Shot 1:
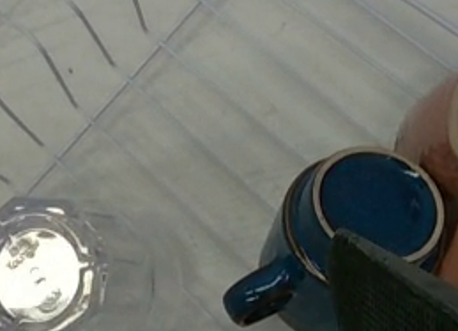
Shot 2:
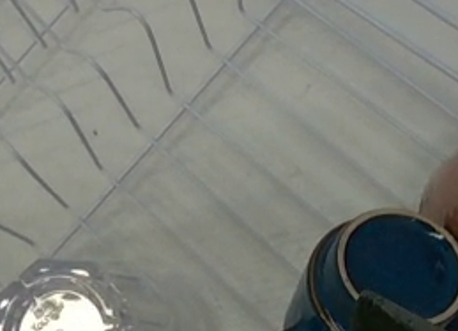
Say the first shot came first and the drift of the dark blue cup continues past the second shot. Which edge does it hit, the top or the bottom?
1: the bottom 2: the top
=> 1
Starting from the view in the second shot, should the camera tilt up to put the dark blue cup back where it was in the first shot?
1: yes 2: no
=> 2
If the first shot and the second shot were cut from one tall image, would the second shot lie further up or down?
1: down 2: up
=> 2
